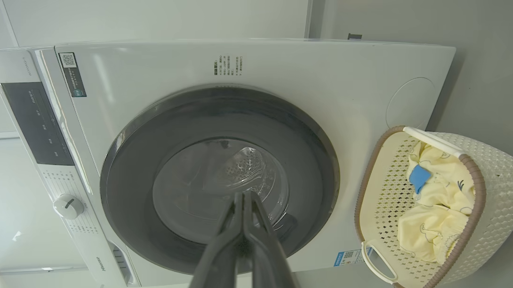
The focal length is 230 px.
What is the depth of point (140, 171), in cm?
42.3
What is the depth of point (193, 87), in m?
0.377
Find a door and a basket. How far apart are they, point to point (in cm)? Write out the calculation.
Door: pixel (134, 165), depth: about 40.8 cm
Basket: pixel (501, 188), depth: about 29.8 cm
Difference across the image: about 53.9 cm
Depth difference = 40.8 - 29.8 = 11.0 cm
Straight-line distance = sqrt(difference across the image^2 + depth difference^2) = sqrt(53.9^2 + 11.0^2) = 55.0 cm
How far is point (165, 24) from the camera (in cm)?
79.1
